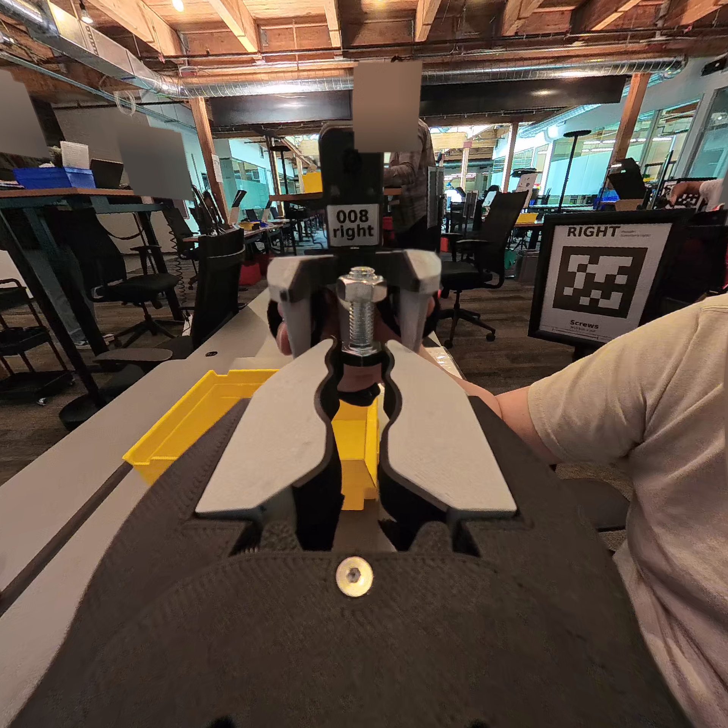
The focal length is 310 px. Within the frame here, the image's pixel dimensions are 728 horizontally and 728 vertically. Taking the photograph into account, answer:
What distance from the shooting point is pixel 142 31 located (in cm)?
387.6

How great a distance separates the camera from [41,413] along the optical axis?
1.88m

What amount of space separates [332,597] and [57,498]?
1.950 feet

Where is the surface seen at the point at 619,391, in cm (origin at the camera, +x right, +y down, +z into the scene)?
(25.8, 2.8, 30.8)

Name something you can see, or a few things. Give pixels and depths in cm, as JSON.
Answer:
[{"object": "hex nut", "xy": [360, 286], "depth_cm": 10.7}, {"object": "table", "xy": [79, 492], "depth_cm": 43.8}, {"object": "silver bolt", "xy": [360, 315], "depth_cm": 11.4}, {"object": "yellow bin", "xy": [189, 417], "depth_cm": 46.7}]

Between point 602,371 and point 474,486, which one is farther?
point 602,371

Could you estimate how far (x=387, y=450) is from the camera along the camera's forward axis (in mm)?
77

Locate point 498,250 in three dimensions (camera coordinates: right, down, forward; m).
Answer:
(0.964, -0.814, 2.190)

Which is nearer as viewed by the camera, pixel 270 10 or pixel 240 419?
pixel 240 419

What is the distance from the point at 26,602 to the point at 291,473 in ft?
1.53

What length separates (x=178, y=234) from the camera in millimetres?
4089

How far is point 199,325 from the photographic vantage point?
111.0cm

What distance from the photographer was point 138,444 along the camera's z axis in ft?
1.22

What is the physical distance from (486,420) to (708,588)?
0.35 meters

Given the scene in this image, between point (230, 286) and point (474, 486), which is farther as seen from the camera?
point (230, 286)

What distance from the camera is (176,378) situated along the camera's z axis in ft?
2.39

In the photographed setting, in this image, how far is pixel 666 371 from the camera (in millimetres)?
282

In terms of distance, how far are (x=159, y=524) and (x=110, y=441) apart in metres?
0.63
